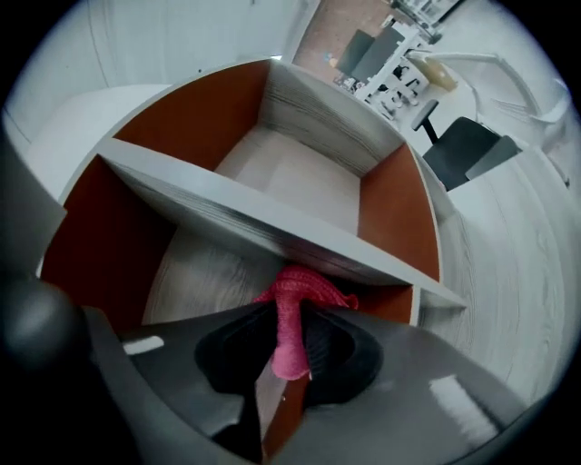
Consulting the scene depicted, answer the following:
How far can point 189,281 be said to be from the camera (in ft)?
0.45

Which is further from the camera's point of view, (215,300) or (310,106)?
(310,106)

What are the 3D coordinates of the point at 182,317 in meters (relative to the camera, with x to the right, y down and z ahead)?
(-0.129, 0.102, 0.122)

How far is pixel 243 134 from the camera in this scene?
0.22 meters

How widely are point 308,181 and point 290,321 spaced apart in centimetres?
21.8

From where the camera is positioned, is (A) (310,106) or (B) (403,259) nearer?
(B) (403,259)

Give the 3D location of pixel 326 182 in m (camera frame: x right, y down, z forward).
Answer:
(0.070, -0.097, 0.256)

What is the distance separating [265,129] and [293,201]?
0.18 metres

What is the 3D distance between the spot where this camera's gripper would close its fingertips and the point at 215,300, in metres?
0.09

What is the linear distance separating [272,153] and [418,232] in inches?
10.18

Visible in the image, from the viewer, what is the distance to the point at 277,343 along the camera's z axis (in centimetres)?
9.9

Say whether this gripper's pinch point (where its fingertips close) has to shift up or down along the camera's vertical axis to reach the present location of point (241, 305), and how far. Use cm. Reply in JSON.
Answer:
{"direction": "down", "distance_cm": 3.7}

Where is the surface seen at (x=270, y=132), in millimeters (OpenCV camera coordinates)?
(-43, -208, 249)

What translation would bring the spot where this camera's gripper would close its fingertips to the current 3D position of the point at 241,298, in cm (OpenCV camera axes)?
(-5.4, 2.8, 4.6)

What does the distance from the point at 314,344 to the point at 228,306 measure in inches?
4.39

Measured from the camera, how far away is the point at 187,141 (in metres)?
0.10

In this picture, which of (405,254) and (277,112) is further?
(277,112)

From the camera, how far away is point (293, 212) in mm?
53

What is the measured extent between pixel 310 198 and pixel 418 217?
164 mm

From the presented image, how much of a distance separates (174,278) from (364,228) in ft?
0.97

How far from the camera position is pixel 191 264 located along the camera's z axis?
0.14m

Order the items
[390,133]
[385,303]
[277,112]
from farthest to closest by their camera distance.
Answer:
1. [277,112]
2. [390,133]
3. [385,303]

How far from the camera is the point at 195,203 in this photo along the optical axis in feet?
0.18

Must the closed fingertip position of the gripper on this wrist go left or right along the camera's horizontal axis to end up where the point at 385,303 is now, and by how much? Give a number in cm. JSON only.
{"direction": "right", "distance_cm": 8.0}

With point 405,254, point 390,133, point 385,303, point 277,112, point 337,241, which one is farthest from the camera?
point 277,112

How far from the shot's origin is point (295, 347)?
3.86 inches

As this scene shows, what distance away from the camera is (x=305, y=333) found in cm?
9.5
